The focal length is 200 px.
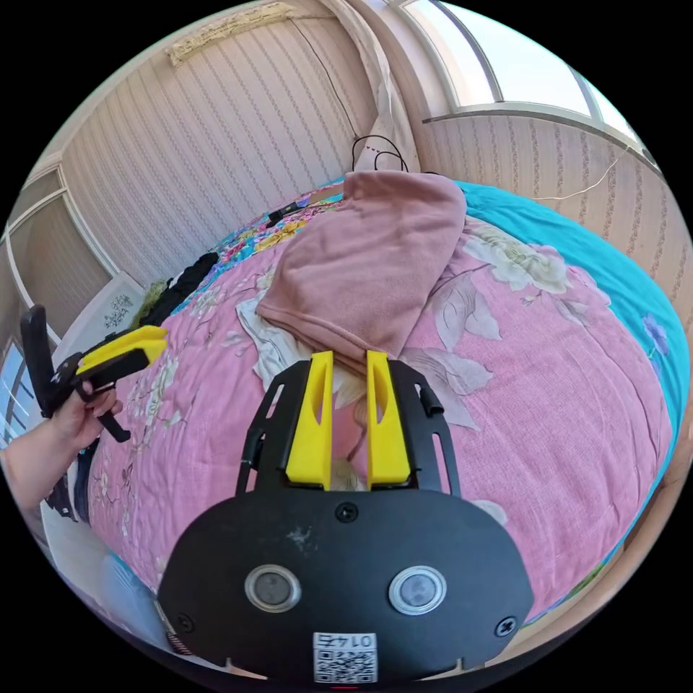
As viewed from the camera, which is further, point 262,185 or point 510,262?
point 262,185

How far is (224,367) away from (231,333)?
3.42 inches

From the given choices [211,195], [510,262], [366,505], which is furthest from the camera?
[211,195]

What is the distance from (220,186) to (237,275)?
4.552 ft

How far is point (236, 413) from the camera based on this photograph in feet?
0.90

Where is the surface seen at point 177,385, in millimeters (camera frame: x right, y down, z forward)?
(-390, 76, 377)

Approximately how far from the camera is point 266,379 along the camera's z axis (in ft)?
0.95

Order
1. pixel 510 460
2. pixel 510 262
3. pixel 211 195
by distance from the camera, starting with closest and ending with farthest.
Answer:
1. pixel 510 460
2. pixel 510 262
3. pixel 211 195

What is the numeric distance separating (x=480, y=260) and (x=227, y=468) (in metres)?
0.48

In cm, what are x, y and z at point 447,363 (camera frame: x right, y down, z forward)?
(10.6, 1.1, 19.4)

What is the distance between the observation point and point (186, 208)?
1.14m

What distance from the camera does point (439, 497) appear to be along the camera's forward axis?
4.5 cm

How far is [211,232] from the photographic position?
1375mm

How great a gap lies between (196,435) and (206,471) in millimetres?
74

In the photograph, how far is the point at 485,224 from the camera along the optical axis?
1.061 ft

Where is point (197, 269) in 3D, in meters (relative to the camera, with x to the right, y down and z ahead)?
(-0.788, -0.446, 0.869)

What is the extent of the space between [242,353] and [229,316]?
0.15m

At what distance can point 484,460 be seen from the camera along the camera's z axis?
0.429 feet

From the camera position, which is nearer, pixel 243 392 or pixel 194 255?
pixel 243 392

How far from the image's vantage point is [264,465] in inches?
2.39

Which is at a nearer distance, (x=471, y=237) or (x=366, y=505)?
(x=366, y=505)

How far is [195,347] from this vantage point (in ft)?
1.41

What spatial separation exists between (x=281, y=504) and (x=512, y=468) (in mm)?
177
